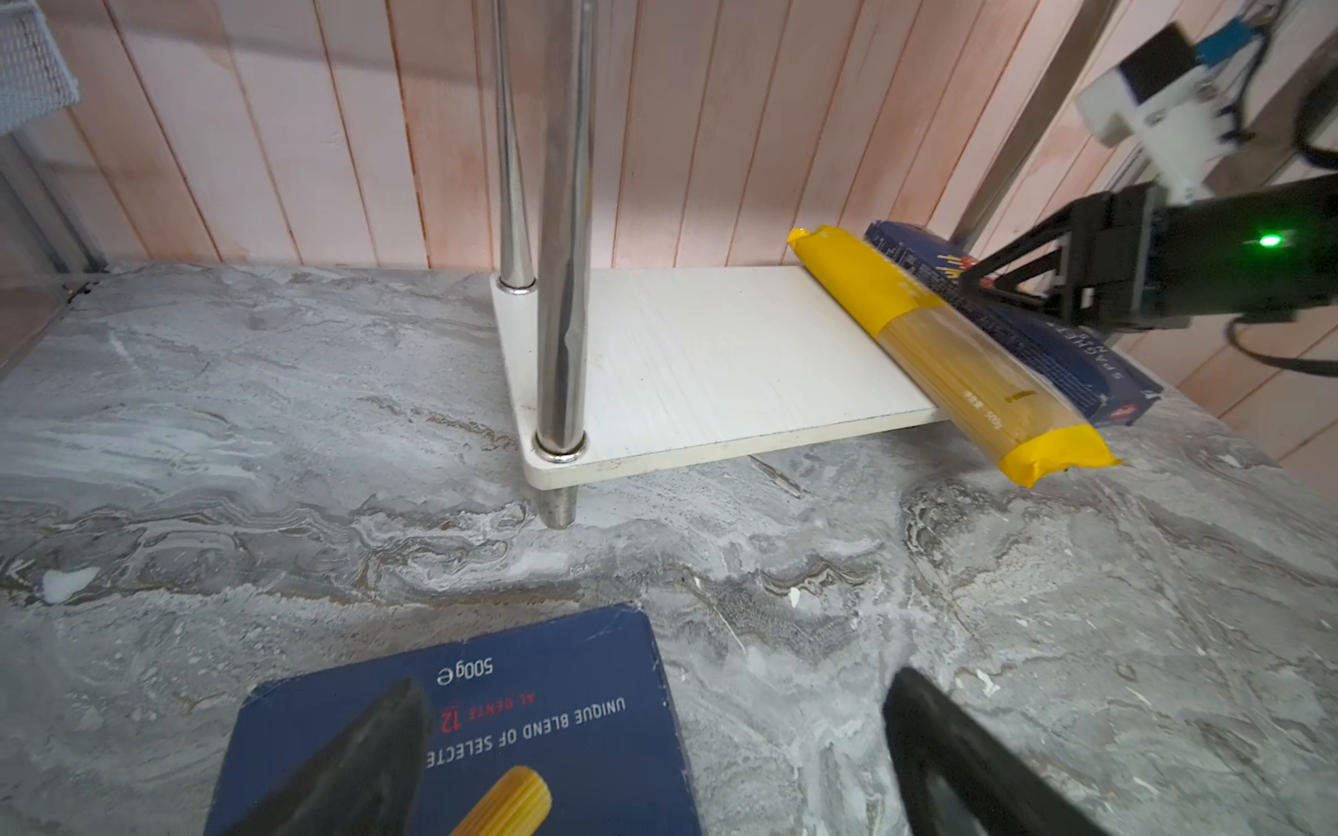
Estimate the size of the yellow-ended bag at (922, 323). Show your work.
Physical size ~ 28.5 cm
Edge pixels: (824, 225), (1066, 467)
Size in pixels = sqrt((1066 - 824)**2 + (467 - 225)**2) = 342 px
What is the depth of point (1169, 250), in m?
0.25
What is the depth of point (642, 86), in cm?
45.4
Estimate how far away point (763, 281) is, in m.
0.44
